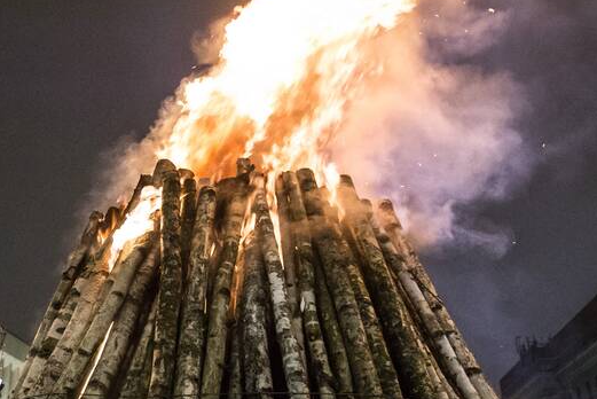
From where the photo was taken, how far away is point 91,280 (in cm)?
679

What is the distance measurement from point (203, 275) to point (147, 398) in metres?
1.27

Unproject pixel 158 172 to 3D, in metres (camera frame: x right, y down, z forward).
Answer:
(-1.52, -0.29, 7.42)

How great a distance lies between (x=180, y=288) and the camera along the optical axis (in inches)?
238

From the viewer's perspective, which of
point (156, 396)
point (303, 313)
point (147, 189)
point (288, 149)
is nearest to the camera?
point (156, 396)

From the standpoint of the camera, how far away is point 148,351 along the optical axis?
18.4 ft

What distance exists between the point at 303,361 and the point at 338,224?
211cm

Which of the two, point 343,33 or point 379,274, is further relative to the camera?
point 343,33

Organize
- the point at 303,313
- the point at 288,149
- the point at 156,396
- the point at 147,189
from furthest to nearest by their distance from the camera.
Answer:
the point at 288,149, the point at 147,189, the point at 303,313, the point at 156,396

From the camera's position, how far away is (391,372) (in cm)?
560

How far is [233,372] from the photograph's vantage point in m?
5.50

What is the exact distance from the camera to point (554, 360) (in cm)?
7370

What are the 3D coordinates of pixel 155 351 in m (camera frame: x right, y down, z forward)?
(-1.12, 1.18, 5.40)

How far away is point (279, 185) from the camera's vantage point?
309 inches

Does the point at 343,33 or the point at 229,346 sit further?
the point at 343,33

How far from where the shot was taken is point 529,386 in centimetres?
7892

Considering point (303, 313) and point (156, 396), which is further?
point (303, 313)

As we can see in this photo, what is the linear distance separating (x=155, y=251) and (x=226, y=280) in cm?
83

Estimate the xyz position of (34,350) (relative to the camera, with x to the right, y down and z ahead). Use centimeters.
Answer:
(-247, 141, 635)

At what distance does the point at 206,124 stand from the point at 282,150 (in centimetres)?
105

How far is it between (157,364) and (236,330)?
84 centimetres

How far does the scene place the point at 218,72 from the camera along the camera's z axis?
31.0 ft

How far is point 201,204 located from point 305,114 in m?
2.88
